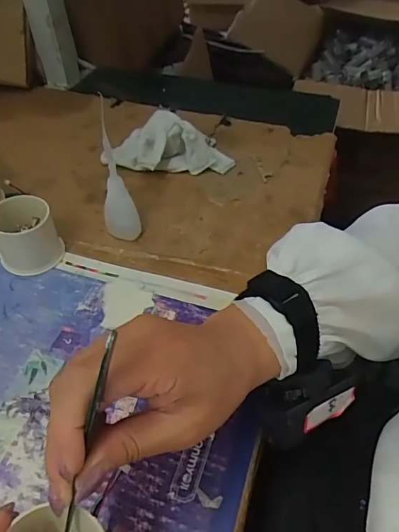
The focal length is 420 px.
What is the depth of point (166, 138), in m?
0.47
